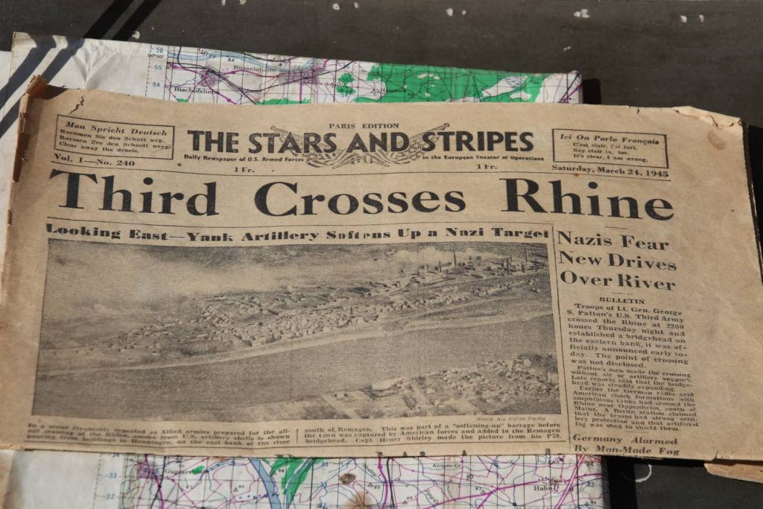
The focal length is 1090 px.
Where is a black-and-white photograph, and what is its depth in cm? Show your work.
Pixel: (296, 331)
Endpoints: (41, 335), (552, 327)
Size in the image = sqrt((552 - 41)^2 + (335 - 327)^2) = 511 px
Physical size: about 21.5 cm
Distance = focal length * physical size / size in the image = 1090 * 21.5 / 511 = 45.9 cm
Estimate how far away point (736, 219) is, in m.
0.480
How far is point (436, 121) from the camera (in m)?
0.491
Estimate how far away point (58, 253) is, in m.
0.462
